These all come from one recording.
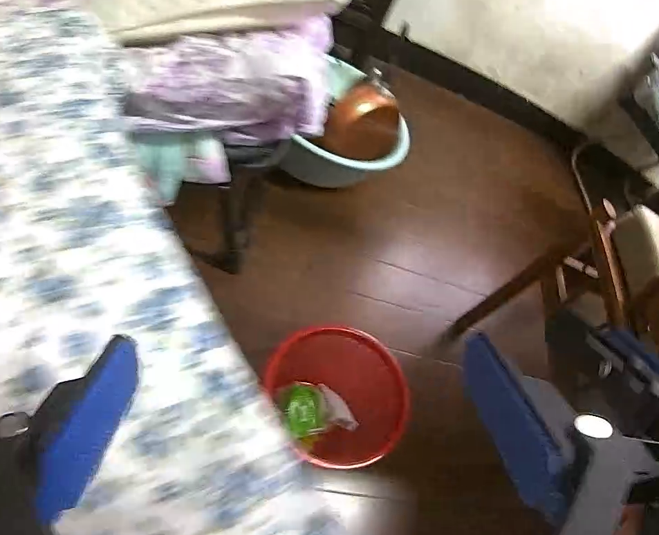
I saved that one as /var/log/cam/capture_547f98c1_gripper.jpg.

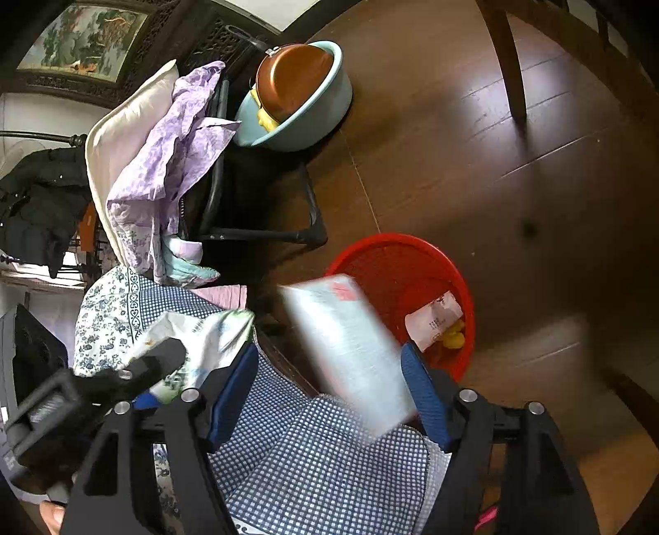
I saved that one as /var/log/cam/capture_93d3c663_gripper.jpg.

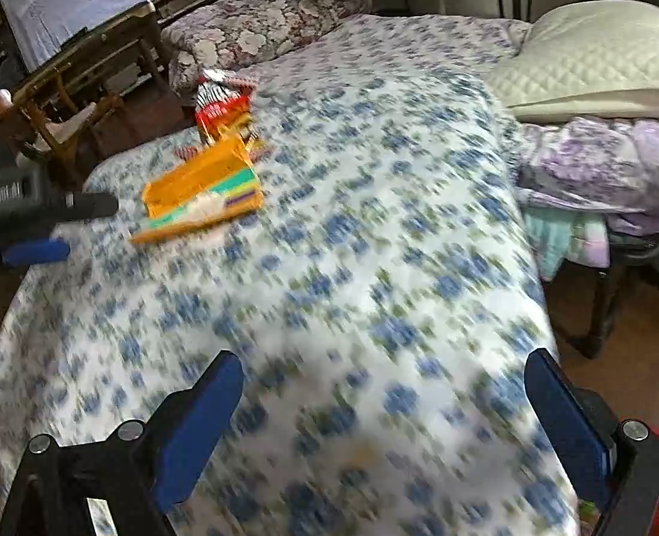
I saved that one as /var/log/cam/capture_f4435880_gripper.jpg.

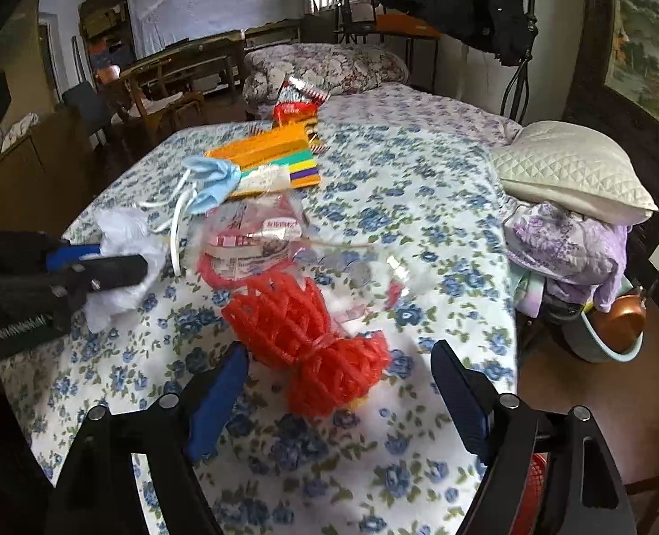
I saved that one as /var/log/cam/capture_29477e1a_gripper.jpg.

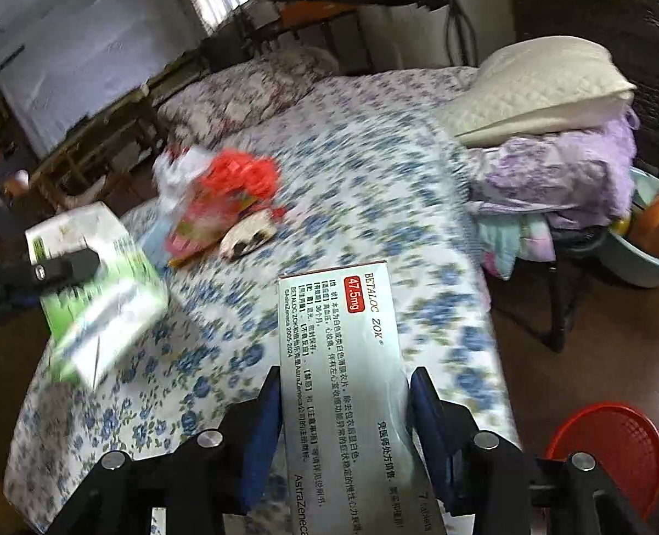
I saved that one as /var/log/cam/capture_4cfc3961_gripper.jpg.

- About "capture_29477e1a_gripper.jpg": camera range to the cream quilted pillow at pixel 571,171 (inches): 12
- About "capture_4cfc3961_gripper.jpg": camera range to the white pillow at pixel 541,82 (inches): 15
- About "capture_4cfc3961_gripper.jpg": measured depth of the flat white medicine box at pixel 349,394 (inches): 4
